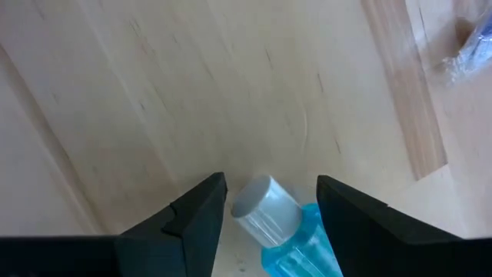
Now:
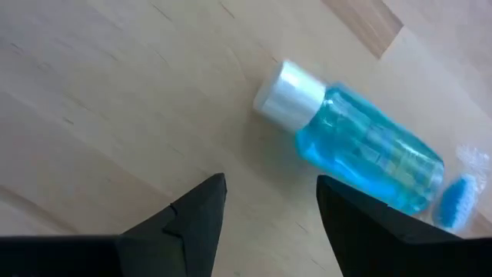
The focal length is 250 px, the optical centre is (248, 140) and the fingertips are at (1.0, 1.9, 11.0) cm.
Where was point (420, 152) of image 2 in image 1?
out of view
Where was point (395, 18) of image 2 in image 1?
[444, 153]
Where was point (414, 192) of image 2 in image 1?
out of view
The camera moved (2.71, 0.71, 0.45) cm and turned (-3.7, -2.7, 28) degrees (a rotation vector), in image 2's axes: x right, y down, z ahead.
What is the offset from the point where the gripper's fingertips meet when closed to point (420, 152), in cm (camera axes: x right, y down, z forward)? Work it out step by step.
Same point in image 1: out of view, so can't triangulate
Depth: about 10.3 cm
Right of the camera = (x - centre x) * depth / focal length = (420 - 248) * 10.3 / 250 = 7.1 cm
Down from the camera = (y - centre y) * depth / focal length = (152 - 140) * 10.3 / 250 = 0.5 cm
Offset = (right, down, depth) - fingertips = (7.1, 0.5, 10.3) - (1.0, 1.9, 11.0) = (6.1, -1.4, -0.7) cm
Between the fingers? no
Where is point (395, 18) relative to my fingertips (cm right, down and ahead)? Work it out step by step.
Same point in image 1: (444, 153)
Lens distortion: small
With the camera's turn undone = (444, 153) rotated by (3.7, 2.7, -28) degrees = (444, 37)
Parallax in x = 444 - 395 = 49 px
Pixels from centre = 444 - 248 = 196 px
Depth = (focal length * move right - pixels from centre * move ahead) / parallax = (250 * 2.71 - 196 * 0.45) / 49 = (677.5 - 88.2) / 49 = 589.3 / 49 = 12.0 cm
Right of the camera: about 7.2 cm
Down from the camera: about -6.0 cm
Offset = (right, down, depth) - fingertips = (7.2, -6.0, 12.0) - (1.0, 1.9, 11.0) = (6.2, -7.9, 1.0) cm
Between the fingers? no
